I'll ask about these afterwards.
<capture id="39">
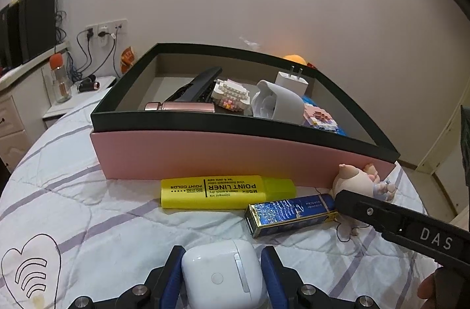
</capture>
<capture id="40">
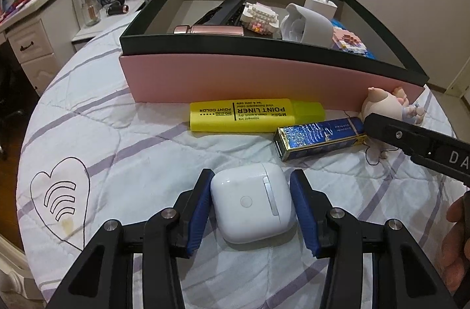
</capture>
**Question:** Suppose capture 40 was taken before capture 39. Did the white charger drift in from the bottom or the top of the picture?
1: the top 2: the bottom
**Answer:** 1

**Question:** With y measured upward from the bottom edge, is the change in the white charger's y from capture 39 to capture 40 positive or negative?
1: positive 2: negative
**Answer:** 1

